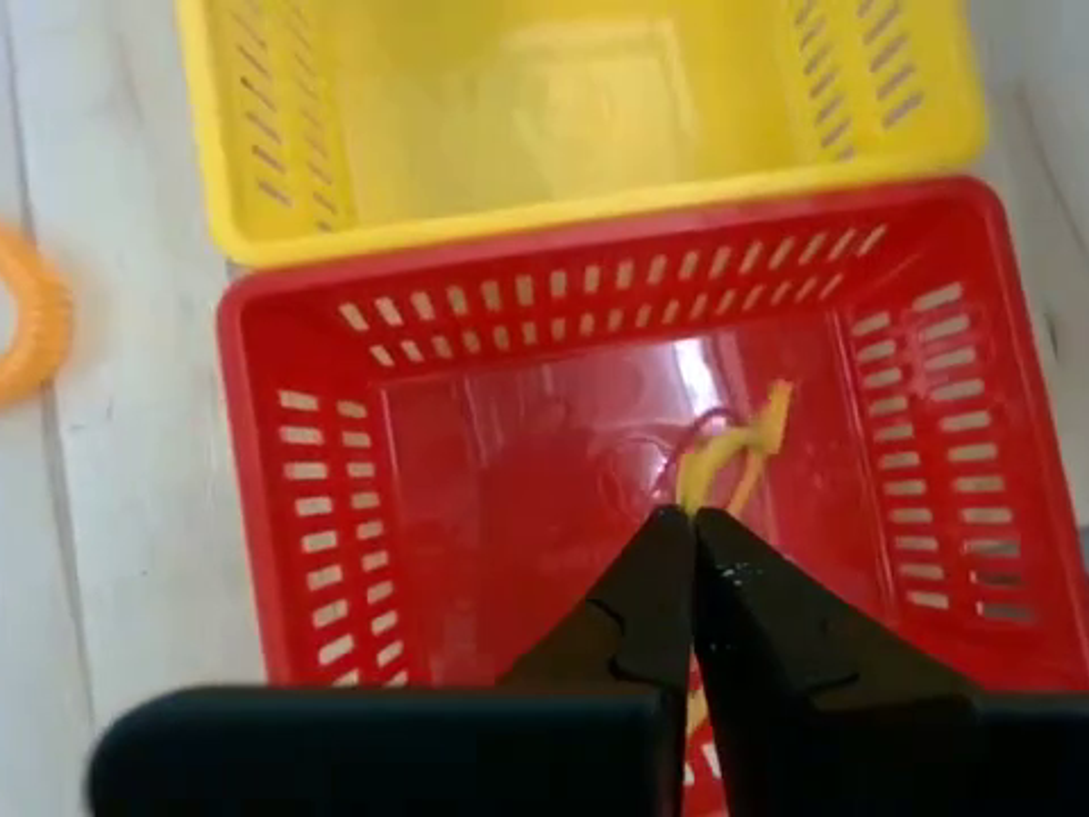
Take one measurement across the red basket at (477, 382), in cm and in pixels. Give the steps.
Real size ≈ 15.2 cm
Edges: (249, 525), (1051, 431)
Size in pixels = √((1051 - 249)² + (525 - 431)²) = 807 px
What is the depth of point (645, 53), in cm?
20.3
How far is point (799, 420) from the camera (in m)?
0.195
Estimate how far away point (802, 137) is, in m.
0.200
